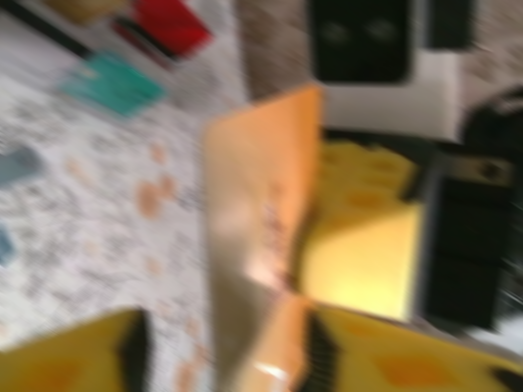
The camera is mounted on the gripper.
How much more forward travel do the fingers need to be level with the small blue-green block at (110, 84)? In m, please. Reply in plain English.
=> The remaining forward travel before the fingers are even with the small blue-green block at (110, 84) is 0.276 meters.
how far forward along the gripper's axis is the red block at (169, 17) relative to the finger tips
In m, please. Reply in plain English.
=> The red block at (169, 17) lies ahead of the gripper tips, along the gripper axis, by 0.295 meters.
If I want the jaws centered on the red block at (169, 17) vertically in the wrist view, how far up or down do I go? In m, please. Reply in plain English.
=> On the wrist cam picture, the red block at (169, 17) is away from where the fingers aim, vertically, by 0.034 meters up.
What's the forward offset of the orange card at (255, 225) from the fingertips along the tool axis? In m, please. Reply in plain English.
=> The approach-axis offset between the TCP and the orange card at (255, 225) is 0.006 meters.
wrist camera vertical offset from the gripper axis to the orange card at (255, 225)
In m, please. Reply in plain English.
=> The up/down offset of the orange card at (255, 225) from the tool axis, in the gripper's own frame, is 0.023 meters up.
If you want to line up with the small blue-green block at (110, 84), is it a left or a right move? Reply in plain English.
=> The small blue-green block at (110, 84) is positioned to the gripper's left.
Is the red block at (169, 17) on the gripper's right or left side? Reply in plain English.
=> Aligning the TCP with the red block at (169, 17) requires a shift to the left.
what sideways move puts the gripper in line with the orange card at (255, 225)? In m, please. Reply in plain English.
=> The sideways correction needed to align the end effector with the orange card at (255, 225) is 0.005 meters to the right.
